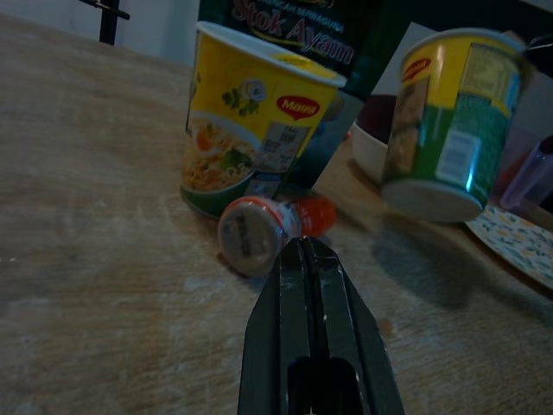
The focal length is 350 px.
Q1. Is the gap between the camera and the surface at column 34, row 272 smaller than 30 centimetres? (Y/N)
A1. Y

Q2. Is the gap between the camera and the surface at column 463, row 294 smaller than 40 centimetres? (Y/N)
A2. Y

Q3. Is the gap between the camera and the surface at column 151, row 93 smaller than 80 centimetres? (Y/N)
A3. Y

Q4. Is the gap between the camera and the surface at column 217, row 173 smaller than 9 centimetres? (Y/N)
A4. N

Q5. Is the gap between the camera and the surface at column 72, row 175 smaller than 9 centimetres? (Y/N)
A5. N

Q6. Is the gap between the camera and the surface at column 370, row 330 smaller than 5.4 centimetres? (Y/N)
A6. N

Q7. How much is the distance from the surface at column 463, row 294 to the surface at column 151, row 93?
A7. approx. 35.6 centimetres

